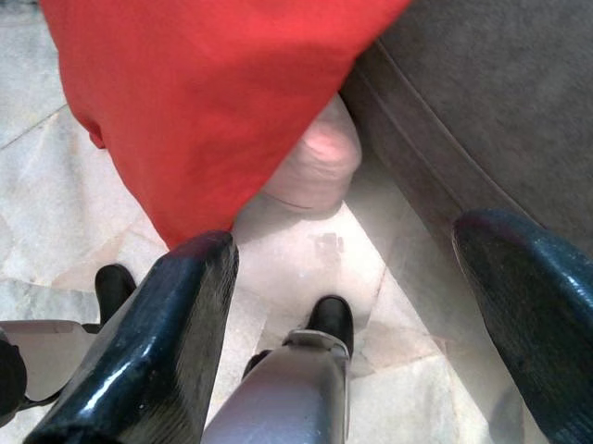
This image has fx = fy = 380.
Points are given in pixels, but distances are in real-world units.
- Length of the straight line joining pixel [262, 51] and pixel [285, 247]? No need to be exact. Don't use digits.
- forty-six centimetres
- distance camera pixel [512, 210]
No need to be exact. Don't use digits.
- twenty-four centimetres
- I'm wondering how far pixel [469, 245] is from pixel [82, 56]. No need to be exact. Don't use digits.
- thirty-six centimetres
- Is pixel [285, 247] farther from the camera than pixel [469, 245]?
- yes
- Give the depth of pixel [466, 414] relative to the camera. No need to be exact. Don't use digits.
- sixty centimetres
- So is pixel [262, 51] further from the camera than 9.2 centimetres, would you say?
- yes
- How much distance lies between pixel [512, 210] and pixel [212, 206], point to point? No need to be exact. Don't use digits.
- twenty-five centimetres
